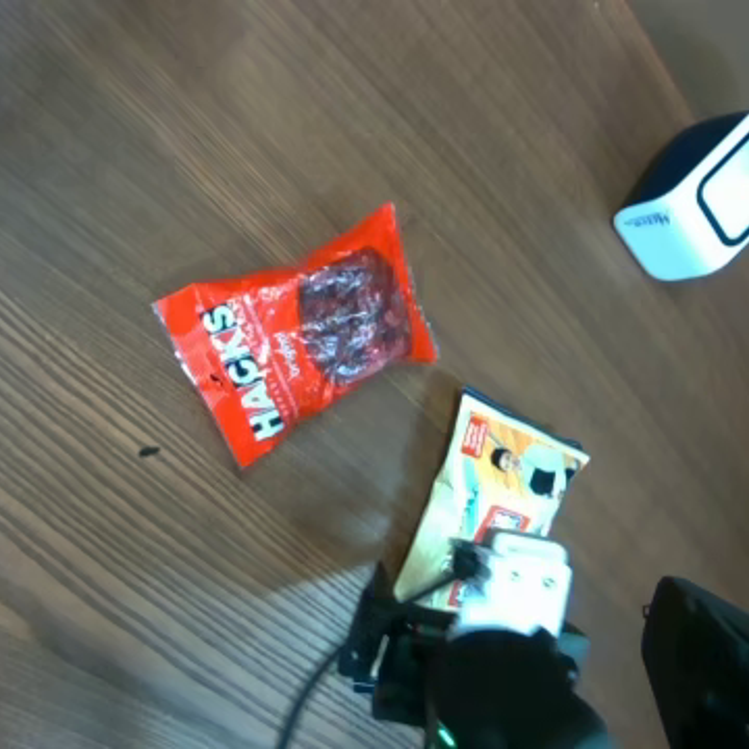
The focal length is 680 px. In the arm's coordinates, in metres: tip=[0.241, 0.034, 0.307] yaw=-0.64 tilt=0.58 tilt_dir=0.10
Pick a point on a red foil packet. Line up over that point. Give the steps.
Red foil packet: pixel (288, 333)
Where the gripper would land: (60, 392)
Error right in the picture ≈ 0.127 m
Error up in the picture ≈ 0.035 m
Picture right, in the arm's axes = (cos(yaw), sin(yaw)) = (cos(-0.64), sin(-0.64)) = (0.802, -0.597)
Picture up, in the arm's axes = (-sin(yaw), cos(yaw)) = (0.597, 0.802)
Move = error right * picture right + error up * picture up = 0.127 * (0.802, -0.597) + 0.035 * (0.597, 0.802) = (0.123, -0.048) m
Goal = tip + move = (0.241, 0.034) + (0.123, -0.048) = (0.364, -0.014) m
Distance to move = sqrt(0.123^2 + (-0.048)^2) = 0.132 m
Lined up to begin with (within 0.02 m)? 0.132 >= 0.02, so no
